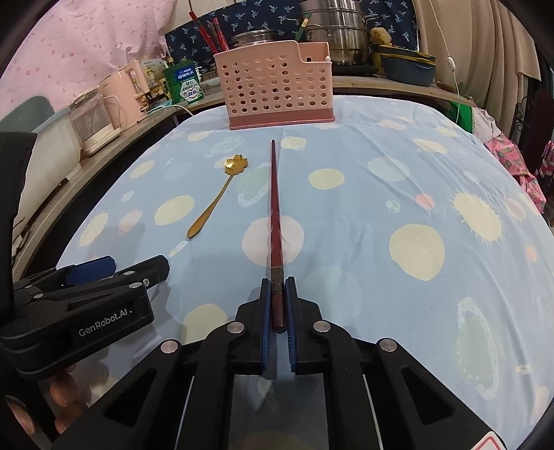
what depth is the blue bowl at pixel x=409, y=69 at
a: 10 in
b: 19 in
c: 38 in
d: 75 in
b
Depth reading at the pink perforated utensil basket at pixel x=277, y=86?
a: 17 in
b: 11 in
b
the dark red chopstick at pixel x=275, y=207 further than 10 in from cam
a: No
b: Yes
a
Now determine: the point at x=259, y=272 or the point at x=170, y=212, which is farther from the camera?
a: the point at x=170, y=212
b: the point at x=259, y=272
a
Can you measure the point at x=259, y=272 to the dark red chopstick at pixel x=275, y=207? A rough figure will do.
2 in
